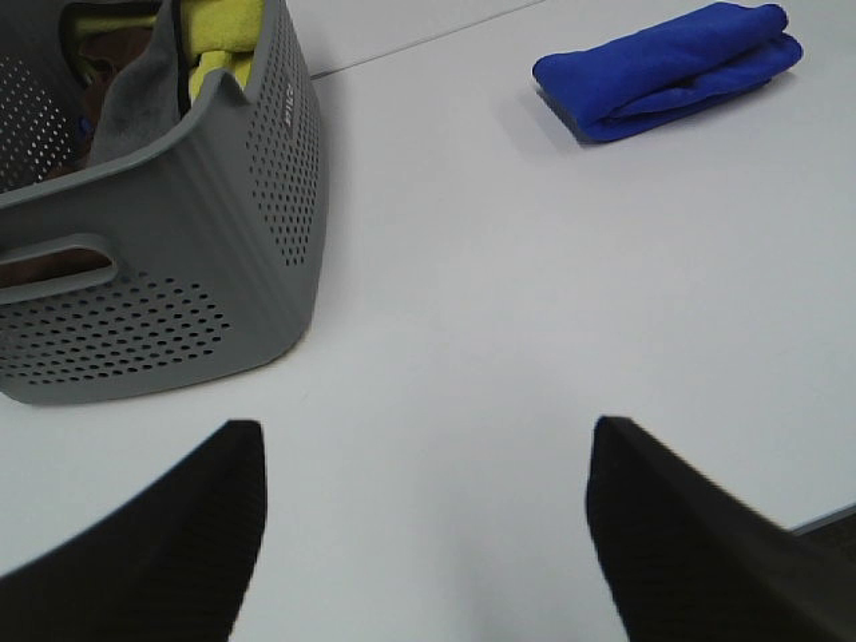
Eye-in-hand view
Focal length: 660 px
The grey perforated plastic basket at x=206, y=220 is positioned to the gripper's left.
Along the gripper's pointing direction, the grey perforated plastic basket at x=206, y=220 lies ahead of the fingertips by 24.4 cm.
